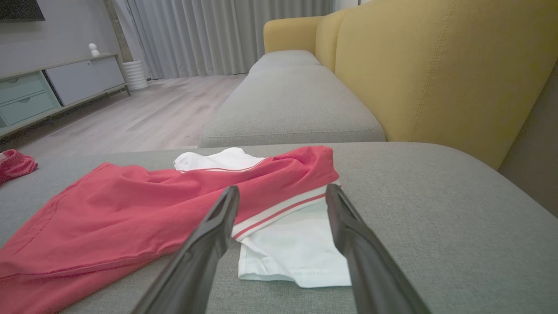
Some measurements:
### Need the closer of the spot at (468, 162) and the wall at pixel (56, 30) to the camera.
the spot at (468, 162)

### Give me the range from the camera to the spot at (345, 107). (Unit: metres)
0.670 m

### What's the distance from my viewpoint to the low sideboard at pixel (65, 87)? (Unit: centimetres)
182.9 cm

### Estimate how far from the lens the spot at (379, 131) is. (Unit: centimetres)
60.5 cm

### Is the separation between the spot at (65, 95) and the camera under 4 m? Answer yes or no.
yes

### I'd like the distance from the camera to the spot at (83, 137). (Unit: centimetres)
160.9 cm

